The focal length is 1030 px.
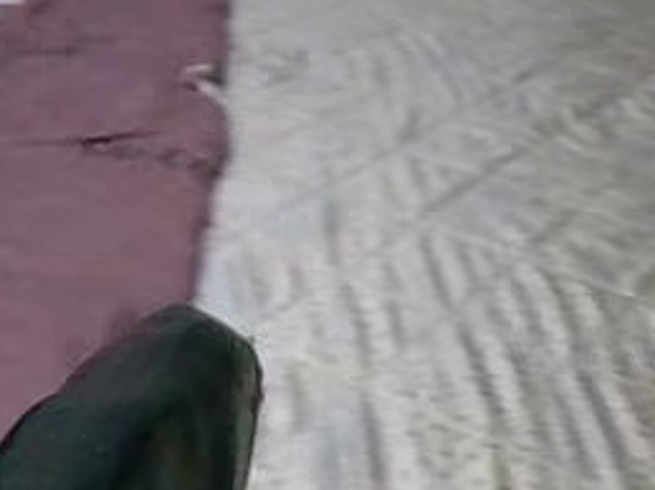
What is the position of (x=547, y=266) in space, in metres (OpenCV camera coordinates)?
(0.169, 0.016, 0.782)

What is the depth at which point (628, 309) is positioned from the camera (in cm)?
73.0

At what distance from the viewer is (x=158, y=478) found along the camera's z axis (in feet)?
0.253

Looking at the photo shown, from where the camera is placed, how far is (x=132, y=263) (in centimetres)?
75.3

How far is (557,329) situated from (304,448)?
0.678 ft

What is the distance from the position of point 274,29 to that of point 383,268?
19.64 inches

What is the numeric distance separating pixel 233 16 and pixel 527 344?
67.4 cm

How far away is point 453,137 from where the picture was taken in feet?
3.181

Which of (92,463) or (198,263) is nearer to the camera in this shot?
(92,463)

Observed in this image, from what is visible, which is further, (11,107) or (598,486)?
(11,107)

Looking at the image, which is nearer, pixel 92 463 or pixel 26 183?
pixel 92 463

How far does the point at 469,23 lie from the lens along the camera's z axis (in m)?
1.224

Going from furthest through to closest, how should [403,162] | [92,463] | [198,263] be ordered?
[403,162], [198,263], [92,463]

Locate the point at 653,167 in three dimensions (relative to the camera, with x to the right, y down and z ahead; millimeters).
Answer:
(297, -72, 916)

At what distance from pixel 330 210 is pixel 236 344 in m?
0.762

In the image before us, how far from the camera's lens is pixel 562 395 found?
0.651m

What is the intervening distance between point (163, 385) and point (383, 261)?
0.711m

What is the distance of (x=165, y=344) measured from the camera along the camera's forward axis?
9.0 cm

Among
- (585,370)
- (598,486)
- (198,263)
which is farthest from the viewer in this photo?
(198,263)

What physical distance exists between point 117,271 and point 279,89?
14.80 inches

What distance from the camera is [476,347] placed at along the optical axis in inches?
27.51

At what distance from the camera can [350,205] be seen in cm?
86.3

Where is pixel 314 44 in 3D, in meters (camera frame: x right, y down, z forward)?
(-0.011, -0.218, 1.164)
